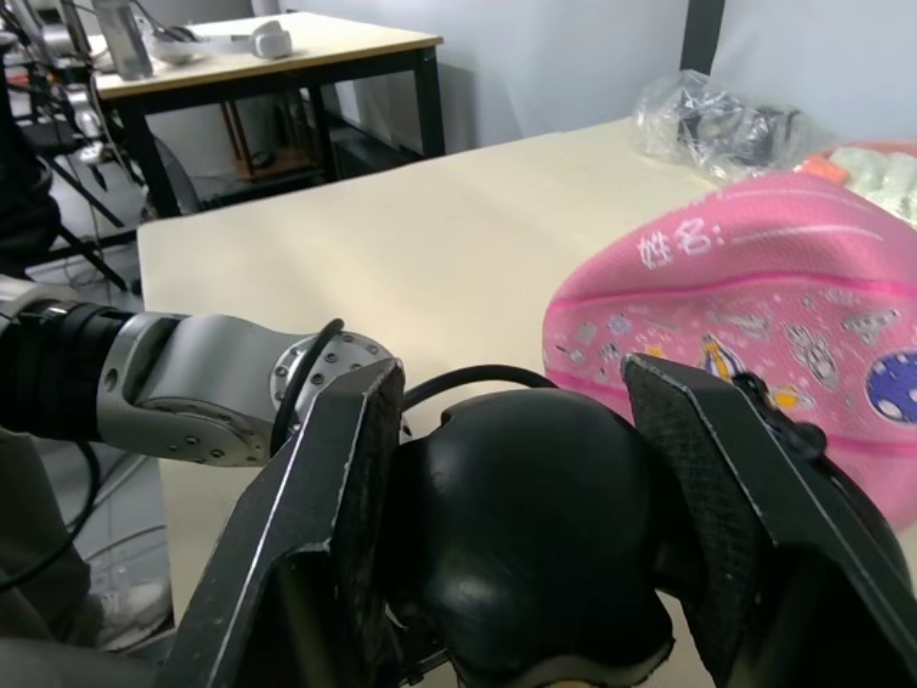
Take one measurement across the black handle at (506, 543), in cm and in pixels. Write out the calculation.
True span ≈ 3.6 cm
Opposite edges: (388, 553), (664, 531)
Apparent span = √((664 − 388)² + (553 − 531)²) = 277 px
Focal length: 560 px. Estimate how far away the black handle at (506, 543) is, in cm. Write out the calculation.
Distance from the camera = focal length × true span ÷ apparent span = 560 × 3.6 ÷ 277 = 7.3 cm
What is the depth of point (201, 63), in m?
1.192
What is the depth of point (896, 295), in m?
0.195
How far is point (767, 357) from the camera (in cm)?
22.9
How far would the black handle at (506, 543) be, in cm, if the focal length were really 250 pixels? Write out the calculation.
Distance from the camera = focal length × true span ÷ apparent span = 250 × 3.6 ÷ 277 = 3.2 cm
